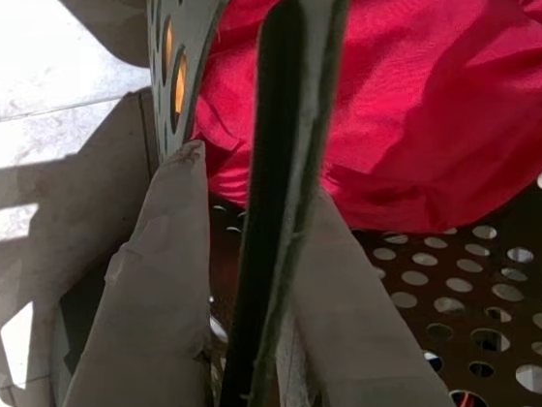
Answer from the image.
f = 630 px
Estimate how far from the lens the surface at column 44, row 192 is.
~64.2 cm.
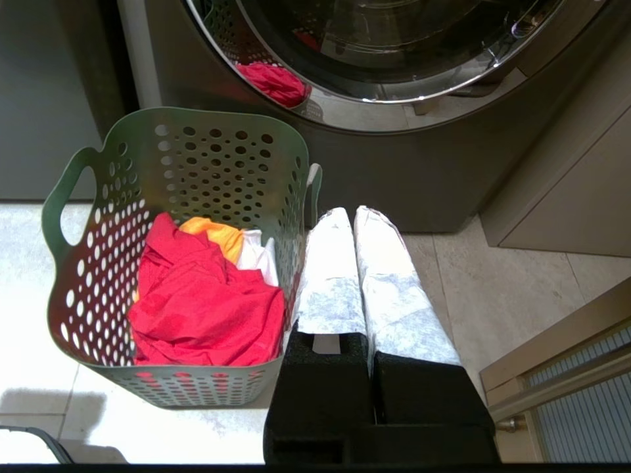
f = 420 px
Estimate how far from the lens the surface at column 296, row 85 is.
~60.5 cm.
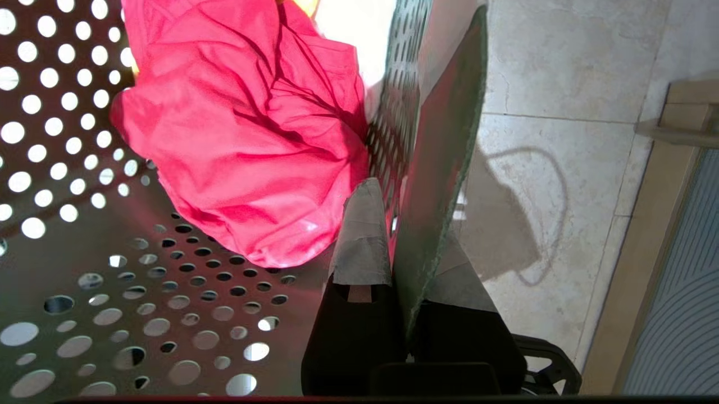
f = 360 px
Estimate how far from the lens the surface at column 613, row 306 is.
~84.0 cm.
